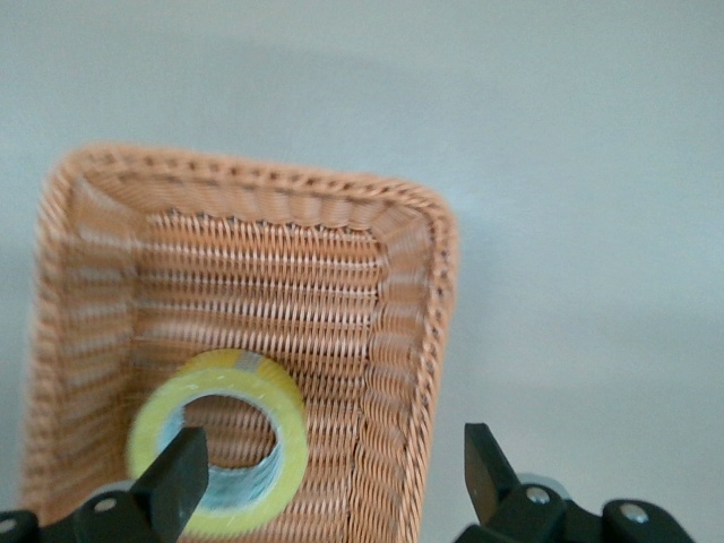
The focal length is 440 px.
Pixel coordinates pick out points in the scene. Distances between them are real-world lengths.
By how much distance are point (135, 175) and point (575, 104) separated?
0.32 m

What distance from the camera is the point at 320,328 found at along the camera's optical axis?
1.063 feet

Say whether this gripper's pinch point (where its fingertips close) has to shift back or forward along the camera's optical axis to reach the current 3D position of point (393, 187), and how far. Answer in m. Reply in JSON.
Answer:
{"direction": "forward", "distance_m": 0.098}

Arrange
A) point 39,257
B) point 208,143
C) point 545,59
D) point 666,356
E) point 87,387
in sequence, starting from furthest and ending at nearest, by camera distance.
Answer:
point 666,356 → point 545,59 → point 208,143 → point 87,387 → point 39,257

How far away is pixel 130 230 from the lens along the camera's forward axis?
29.2cm

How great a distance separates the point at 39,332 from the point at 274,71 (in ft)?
0.73

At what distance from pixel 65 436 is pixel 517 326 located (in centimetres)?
32.1

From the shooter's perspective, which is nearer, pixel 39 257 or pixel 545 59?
pixel 39 257

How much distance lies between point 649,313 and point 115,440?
42.3 centimetres

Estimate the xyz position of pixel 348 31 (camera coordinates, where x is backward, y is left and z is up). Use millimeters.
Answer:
(-313, 11, 174)

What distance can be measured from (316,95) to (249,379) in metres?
0.20

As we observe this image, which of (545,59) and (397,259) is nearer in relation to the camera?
(397,259)

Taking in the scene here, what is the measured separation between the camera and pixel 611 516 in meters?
0.09

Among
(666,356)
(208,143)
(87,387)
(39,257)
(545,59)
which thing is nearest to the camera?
(39,257)

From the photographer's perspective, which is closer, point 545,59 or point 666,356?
point 545,59

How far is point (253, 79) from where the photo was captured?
12.13 inches

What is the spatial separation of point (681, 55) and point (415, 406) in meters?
0.34

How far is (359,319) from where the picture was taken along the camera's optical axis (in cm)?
32.7

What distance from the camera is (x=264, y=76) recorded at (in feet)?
1.01

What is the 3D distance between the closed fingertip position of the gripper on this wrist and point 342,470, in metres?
0.20

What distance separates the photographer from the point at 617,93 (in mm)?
340

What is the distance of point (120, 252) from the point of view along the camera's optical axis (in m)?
0.29

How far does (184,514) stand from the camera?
0.426 ft

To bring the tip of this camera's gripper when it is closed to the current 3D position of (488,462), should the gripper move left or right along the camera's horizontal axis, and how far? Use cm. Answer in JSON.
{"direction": "right", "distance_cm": 4.5}

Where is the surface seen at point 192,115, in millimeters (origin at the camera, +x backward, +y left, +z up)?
(-305, 120, 110)

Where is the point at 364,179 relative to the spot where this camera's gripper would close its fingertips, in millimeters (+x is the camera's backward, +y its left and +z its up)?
(-95, -11, 115)

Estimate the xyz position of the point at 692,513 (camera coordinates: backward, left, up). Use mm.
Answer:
(-377, -284, -208)
